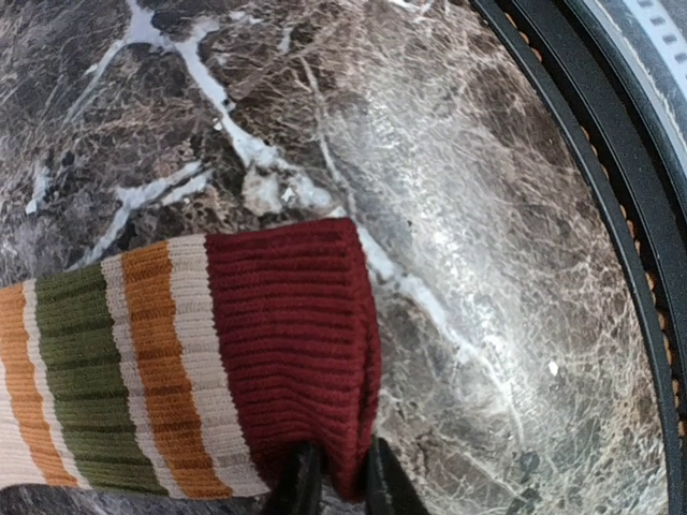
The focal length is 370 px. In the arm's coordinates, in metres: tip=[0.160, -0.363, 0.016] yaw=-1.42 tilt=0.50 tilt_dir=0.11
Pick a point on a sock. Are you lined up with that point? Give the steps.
Sock: at (170, 367)
Going straight down, the gripper lands at: (343, 447)
Error right in the image ≈ -0.047 m
Error up in the image ≈ 0.025 m
Image right, in the arm's axes = (cos(yaw), sin(yaw)) = (cos(-1.42), sin(-1.42)) = (0.150, -0.989)
Image up, in the arm's axes = (-sin(yaw), cos(yaw)) = (0.989, 0.150)
Move = error right * image right + error up * image up = -0.047 * (0.150, -0.989) + 0.025 * (0.989, 0.150) = (0.018, 0.050) m
Goal = tip + move = (0.160, -0.363) + (0.018, 0.050) = (0.178, -0.313) m
Distance to move = sqrt(0.018^2 + 0.050^2) = 0.053 m
Lined up (within 0.02 m)? 0.053 >= 0.02, so no
